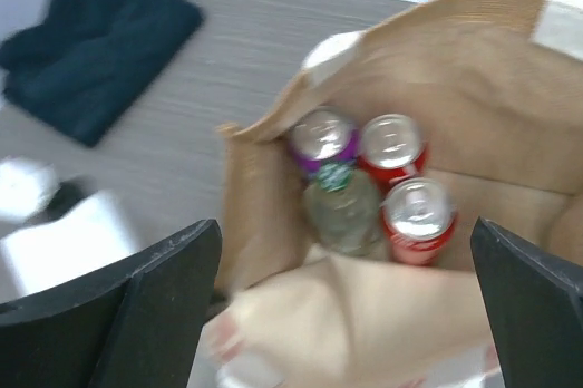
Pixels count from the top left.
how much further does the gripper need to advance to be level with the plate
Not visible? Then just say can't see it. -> can't see it
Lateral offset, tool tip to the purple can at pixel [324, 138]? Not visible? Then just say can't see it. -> left: 2.1 centimeters
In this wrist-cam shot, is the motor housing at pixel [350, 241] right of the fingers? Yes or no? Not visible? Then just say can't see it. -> can't see it
